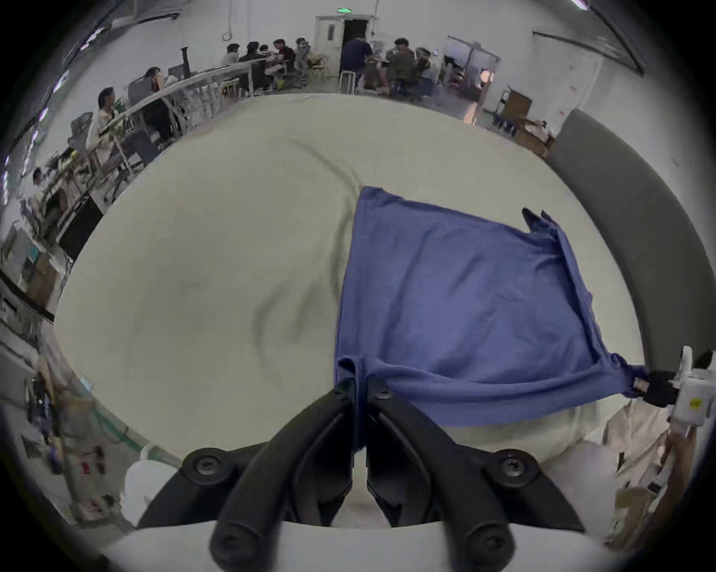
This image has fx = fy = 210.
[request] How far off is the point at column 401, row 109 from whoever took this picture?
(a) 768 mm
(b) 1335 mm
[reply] a
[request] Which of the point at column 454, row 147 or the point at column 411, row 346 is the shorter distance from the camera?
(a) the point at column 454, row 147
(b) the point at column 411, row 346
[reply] b
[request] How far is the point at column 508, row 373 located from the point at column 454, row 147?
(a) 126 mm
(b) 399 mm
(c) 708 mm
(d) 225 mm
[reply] c
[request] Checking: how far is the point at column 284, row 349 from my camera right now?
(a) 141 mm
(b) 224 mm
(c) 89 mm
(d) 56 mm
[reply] b
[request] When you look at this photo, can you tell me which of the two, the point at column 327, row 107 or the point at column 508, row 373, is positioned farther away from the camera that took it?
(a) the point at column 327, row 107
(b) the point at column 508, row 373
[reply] a
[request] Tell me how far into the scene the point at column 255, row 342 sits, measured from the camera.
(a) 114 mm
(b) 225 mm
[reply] b
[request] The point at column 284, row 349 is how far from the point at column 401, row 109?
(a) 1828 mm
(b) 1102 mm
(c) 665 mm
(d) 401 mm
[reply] b
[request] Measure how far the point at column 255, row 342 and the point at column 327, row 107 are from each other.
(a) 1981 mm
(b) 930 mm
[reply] b
